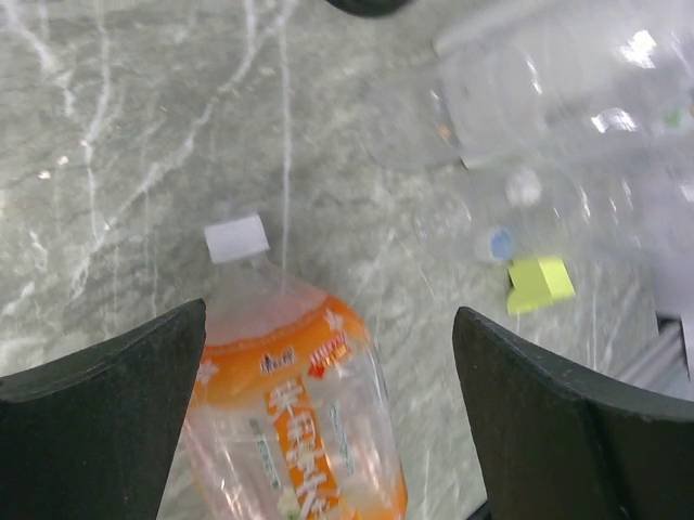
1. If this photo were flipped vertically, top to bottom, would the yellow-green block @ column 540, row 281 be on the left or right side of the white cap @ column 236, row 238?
right
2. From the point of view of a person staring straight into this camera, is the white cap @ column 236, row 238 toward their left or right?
right
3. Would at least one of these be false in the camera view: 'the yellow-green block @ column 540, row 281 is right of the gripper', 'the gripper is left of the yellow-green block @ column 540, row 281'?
no
